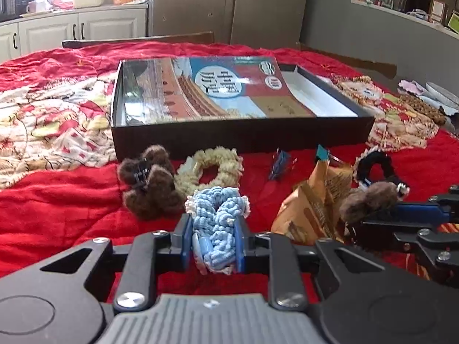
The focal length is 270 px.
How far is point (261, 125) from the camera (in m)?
0.268
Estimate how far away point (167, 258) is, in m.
0.098
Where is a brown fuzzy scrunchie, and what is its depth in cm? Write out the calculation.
Location: (152, 197)
Endpoints: (139, 158), (159, 216)
Span in pixels = √((159 - 139)² + (216 - 158)²) = 61 px
Physical span ≈ 4.7 cm
Distance from the camera = focal length × physical span / span in pixels = 270 × 4.7 / 61 = 20.8 cm
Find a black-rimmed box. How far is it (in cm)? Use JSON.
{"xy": [338, 123], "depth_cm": 29.6}
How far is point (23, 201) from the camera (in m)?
0.189
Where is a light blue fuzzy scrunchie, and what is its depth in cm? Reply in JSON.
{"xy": [214, 209], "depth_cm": 15.8}
